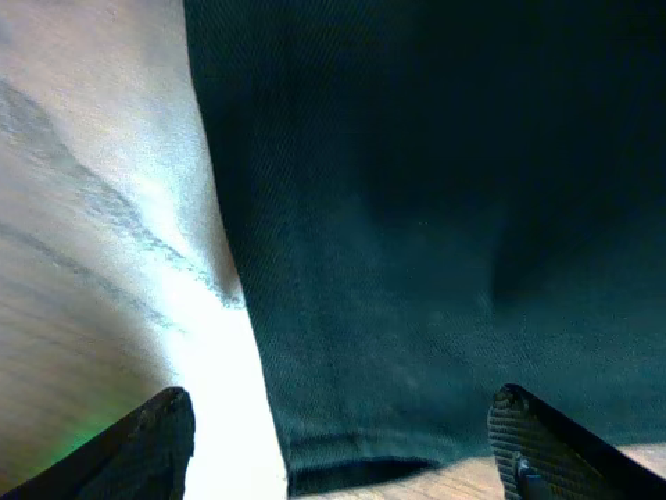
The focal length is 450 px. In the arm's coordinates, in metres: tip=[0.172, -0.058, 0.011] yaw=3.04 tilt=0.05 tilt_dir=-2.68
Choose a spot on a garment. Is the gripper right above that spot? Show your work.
Garment: at (498, 172)
Where the gripper would land: (335, 338)
Gap right in the picture ≈ 0.036 m
Gap up in the picture ≈ 0.045 m
Picture right, in the arm's axes = (cos(yaw), sin(yaw)) = (cos(3.04), sin(3.04)) = (-0.995, 0.101)
Picture up, in the arm's axes = (-sin(yaw), cos(yaw)) = (-0.101, -0.995)
Move = gap right × picture right + gap up × picture up = 0.036 × (-0.995, 0.101) + 0.045 × (-0.101, -0.995) = (-0.040, -0.041) m
Goal = tip + move = (0.172, -0.058) + (-0.040, -0.041) = (0.132, -0.099) m
Length of the move = √((-0.040)² + (-0.041)²) = 0.057 m
Lined up (within 0.02 m)? 0.057 ≥ 0.02, so no
